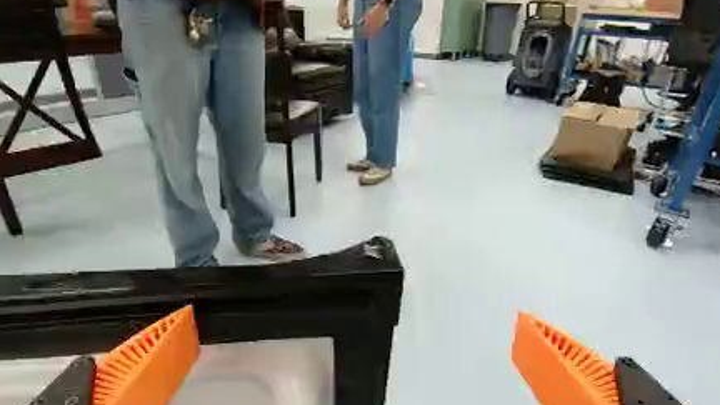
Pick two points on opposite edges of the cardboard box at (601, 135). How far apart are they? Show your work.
Real size ≈ 38.9 cm
Opposite edges: (563, 122), (627, 144)
Size in the image = √((627 - 563)² + (144 - 122)²) = 68 px
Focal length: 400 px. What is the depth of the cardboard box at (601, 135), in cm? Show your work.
Distance from the camera = focal length × real size / size in the image = 400 × 38.9 / 68 = 228.8 cm
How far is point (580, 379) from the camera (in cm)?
13.1
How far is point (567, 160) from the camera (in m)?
2.524
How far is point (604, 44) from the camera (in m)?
4.041
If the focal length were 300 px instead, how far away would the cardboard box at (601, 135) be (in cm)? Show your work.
Distance from the camera = focal length × real size / size in the image = 300 × 38.9 / 68 = 171.6 cm
